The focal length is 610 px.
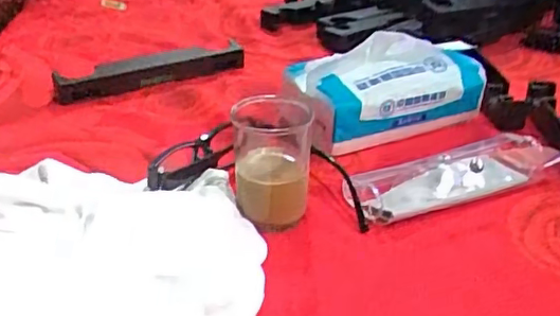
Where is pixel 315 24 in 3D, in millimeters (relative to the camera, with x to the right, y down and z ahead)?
(44, -162, 749)

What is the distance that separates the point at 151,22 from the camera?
2.562 feet

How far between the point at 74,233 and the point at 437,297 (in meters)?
0.220

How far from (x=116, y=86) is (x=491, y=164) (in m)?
0.356

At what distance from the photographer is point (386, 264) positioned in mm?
380

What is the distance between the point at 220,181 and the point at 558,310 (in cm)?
22.4

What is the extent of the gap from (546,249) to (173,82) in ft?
1.228

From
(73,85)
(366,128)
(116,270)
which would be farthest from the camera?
(73,85)

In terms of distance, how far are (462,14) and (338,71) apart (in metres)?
0.256

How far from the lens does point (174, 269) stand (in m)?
0.337

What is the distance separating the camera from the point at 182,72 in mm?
621

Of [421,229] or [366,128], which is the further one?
[366,128]

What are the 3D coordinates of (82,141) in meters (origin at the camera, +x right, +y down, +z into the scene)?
(-0.171, -0.014, 0.527)

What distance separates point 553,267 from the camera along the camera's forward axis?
376 mm

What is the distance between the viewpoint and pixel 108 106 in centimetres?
58.5

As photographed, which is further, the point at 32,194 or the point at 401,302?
the point at 32,194

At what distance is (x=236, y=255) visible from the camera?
36.3cm

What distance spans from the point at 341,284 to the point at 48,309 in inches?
6.49

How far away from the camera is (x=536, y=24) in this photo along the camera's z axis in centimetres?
73.4

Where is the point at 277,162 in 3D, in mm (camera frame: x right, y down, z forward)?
(-1, 3, 420)

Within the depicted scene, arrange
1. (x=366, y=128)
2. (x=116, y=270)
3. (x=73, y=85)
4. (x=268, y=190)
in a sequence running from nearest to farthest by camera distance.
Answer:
(x=116, y=270) < (x=268, y=190) < (x=366, y=128) < (x=73, y=85)

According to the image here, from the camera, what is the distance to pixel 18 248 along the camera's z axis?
364 millimetres

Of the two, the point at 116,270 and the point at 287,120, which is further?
the point at 287,120
